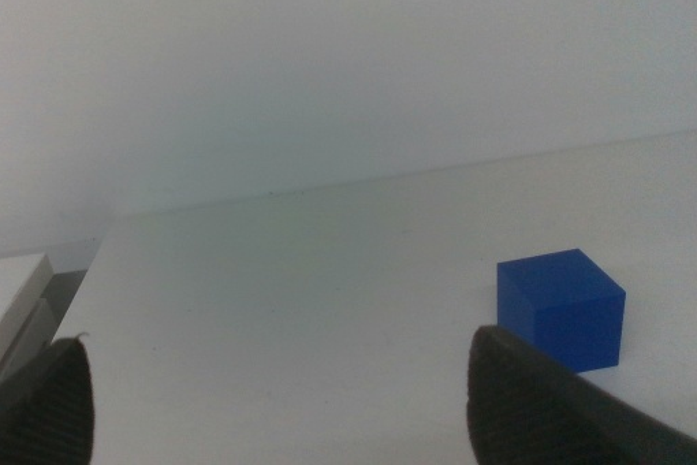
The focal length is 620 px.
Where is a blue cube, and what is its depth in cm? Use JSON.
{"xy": [561, 308], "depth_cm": 33.4}
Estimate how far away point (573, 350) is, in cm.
34.7
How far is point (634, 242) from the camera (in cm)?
45.7
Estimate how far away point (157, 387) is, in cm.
40.9
